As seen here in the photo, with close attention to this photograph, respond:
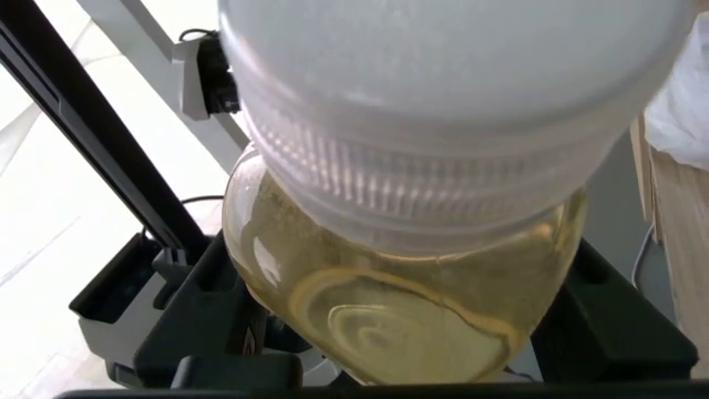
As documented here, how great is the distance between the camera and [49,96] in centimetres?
24.6

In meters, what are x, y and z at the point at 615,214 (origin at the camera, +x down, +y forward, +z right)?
(0.051, 1.311, 0.942)

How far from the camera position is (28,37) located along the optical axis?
0.727 ft

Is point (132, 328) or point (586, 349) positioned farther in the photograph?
point (132, 328)

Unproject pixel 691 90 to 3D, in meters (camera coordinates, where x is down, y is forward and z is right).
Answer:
(-0.125, 0.412, 0.382)

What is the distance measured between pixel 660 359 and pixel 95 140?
33.1cm

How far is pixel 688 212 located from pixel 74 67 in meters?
0.57

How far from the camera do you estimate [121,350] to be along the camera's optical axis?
1.371 feet

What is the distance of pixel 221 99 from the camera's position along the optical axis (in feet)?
1.75

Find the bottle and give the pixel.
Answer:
(421, 266)

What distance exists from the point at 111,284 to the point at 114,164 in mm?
246

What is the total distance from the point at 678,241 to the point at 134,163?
0.52 metres

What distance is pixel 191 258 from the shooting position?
0.37 m

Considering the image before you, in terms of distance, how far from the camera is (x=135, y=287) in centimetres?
45.5

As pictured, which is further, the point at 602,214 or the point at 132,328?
the point at 602,214

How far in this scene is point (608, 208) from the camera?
134.5cm

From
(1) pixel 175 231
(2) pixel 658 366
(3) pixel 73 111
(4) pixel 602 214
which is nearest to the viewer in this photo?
(2) pixel 658 366

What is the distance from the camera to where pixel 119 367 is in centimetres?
42.1
